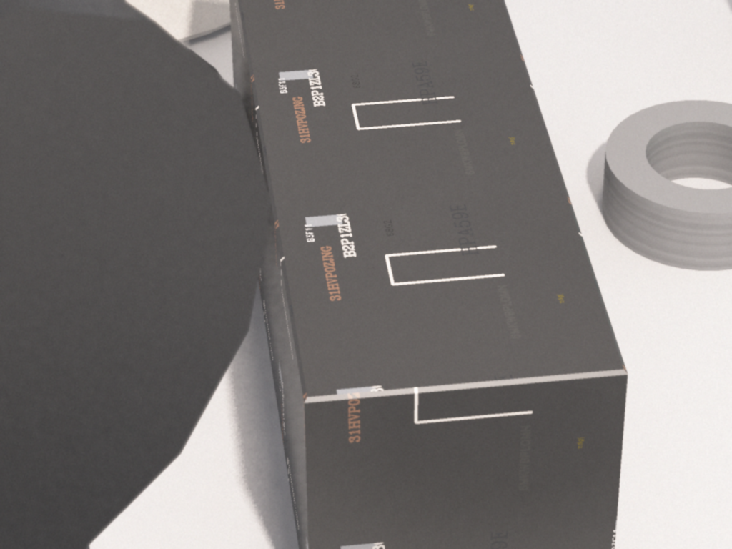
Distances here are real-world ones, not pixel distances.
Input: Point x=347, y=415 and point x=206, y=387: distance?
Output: 15 cm
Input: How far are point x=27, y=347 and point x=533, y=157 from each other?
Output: 26 cm
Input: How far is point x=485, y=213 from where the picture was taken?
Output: 56 cm
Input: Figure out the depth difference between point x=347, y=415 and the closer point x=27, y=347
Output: 18 cm
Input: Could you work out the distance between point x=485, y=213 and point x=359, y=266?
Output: 3 cm
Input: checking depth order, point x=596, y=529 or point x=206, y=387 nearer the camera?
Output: point x=206, y=387
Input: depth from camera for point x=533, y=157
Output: 57 cm
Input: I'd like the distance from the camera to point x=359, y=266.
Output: 54 cm
